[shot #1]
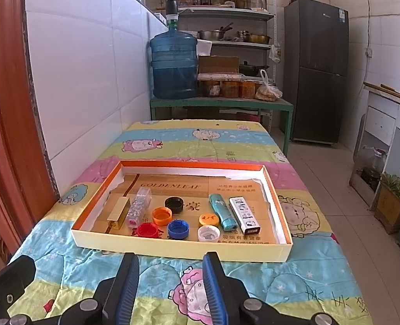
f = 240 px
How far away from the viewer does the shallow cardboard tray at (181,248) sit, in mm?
Roughly 282 mm.
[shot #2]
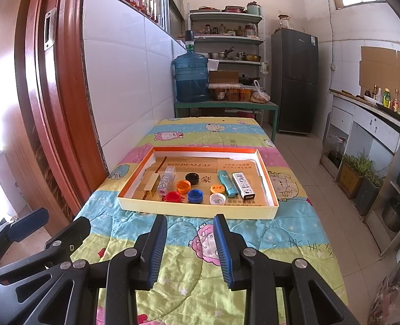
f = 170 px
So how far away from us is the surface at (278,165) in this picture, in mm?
Roughly 459 mm.
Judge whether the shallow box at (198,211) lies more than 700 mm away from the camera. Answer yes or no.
No.
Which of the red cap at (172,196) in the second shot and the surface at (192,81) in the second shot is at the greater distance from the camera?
The surface at (192,81) in the second shot.
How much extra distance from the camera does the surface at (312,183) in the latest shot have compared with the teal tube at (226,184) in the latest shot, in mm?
Roughly 863 mm.
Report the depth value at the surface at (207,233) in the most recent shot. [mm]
Roughly 268 mm.
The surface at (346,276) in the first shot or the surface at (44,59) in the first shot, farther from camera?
The surface at (44,59) in the first shot.
